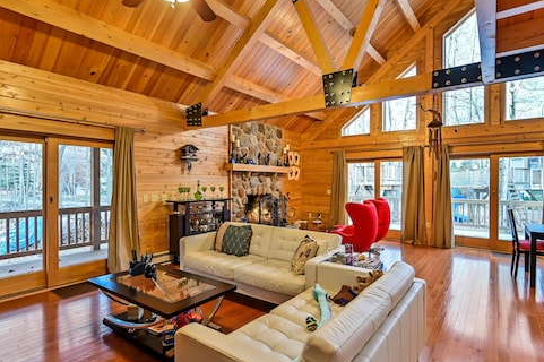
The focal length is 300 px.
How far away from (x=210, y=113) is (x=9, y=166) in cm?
348

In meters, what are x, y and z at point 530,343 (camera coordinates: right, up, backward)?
(2.37, -1.48, -2.79)

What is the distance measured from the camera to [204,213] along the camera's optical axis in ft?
19.2

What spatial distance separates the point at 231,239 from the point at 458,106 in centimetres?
584

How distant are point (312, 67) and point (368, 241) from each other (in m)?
3.82

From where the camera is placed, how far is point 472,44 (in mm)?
6514

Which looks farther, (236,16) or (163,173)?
(163,173)

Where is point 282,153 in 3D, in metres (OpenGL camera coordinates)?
(0.28, 0.78, -8.41)

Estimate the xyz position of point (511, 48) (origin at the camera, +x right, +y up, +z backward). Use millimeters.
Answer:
(1913, 1062, -2420)

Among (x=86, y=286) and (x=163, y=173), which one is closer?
(x=86, y=286)

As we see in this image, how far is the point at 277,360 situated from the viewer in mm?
1380

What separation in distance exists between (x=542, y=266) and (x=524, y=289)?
173 cm

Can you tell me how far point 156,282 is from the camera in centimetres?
308

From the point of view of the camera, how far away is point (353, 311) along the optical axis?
160 centimetres

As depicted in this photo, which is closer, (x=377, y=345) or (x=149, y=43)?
(x=377, y=345)

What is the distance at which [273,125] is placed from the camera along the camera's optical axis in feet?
26.5

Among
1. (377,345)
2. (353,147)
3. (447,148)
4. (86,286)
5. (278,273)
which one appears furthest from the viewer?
(353,147)

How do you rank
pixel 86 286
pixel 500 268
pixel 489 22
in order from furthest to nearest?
1. pixel 500 268
2. pixel 86 286
3. pixel 489 22

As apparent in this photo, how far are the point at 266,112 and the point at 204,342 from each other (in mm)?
3733

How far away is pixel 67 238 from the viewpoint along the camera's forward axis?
5414 mm

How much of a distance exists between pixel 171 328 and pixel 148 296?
343 mm

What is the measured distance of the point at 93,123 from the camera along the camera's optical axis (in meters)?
4.51

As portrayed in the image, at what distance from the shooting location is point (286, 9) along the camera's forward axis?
508 cm
